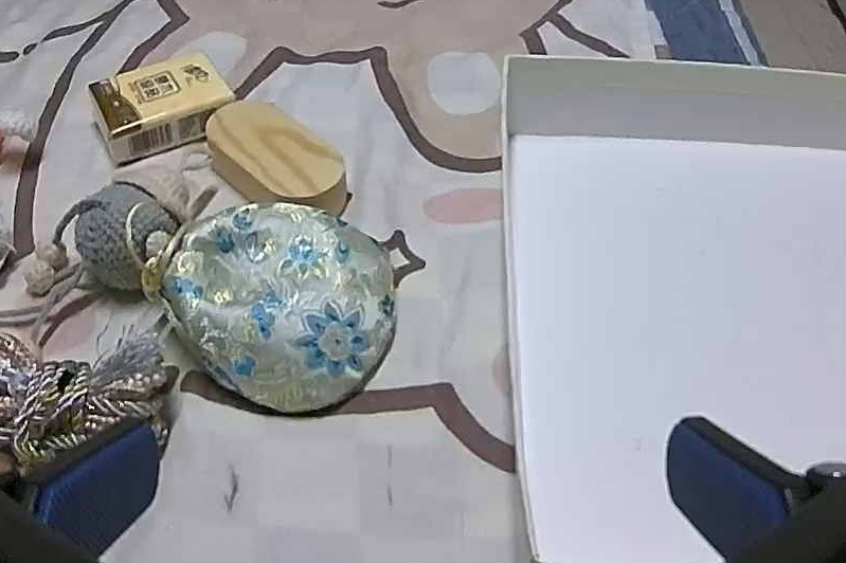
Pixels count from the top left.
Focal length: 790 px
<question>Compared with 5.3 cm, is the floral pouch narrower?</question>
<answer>no</answer>
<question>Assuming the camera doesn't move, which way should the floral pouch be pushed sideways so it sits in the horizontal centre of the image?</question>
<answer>right</answer>
